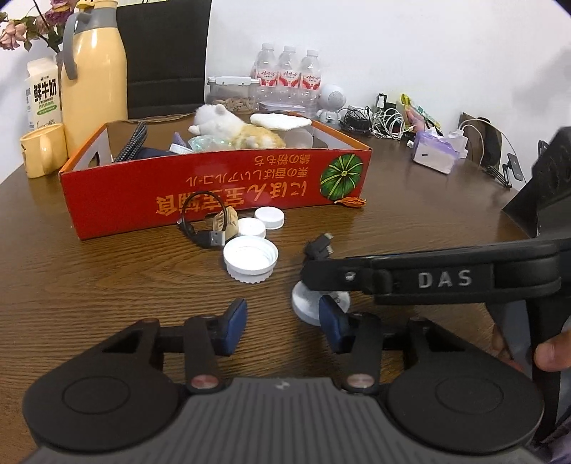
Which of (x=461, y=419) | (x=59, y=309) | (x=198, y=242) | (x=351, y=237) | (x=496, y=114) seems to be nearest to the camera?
(x=461, y=419)

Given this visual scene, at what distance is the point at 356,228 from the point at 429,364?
22.8 cm

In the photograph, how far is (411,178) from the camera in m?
0.45

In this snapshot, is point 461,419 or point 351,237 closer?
point 461,419

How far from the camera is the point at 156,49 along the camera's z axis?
0.42 metres

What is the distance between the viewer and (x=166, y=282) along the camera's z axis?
0.607 ft

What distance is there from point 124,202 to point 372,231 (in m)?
0.25

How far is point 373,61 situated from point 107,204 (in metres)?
0.86

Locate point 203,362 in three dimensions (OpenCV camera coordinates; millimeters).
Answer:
(-23, 36, 68)

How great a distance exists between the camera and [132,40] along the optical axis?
392mm

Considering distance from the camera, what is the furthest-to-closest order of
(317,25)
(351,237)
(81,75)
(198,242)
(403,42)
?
(403,42) > (317,25) > (81,75) > (351,237) > (198,242)

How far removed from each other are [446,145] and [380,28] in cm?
47.5

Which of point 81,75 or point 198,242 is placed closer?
point 198,242

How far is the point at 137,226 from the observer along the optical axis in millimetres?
225

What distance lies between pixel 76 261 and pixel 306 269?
0.653 feet

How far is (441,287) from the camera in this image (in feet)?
0.30

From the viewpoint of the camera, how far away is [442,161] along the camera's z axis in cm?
52.5

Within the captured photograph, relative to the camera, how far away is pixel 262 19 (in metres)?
0.53

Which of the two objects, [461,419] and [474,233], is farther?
[474,233]

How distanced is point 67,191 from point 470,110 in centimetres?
140.6

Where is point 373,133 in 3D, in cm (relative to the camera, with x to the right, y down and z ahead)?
(27.3, -32.0, 74.0)

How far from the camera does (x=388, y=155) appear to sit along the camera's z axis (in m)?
0.56

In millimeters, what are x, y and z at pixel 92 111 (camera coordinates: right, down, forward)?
(-341, -227, 343)
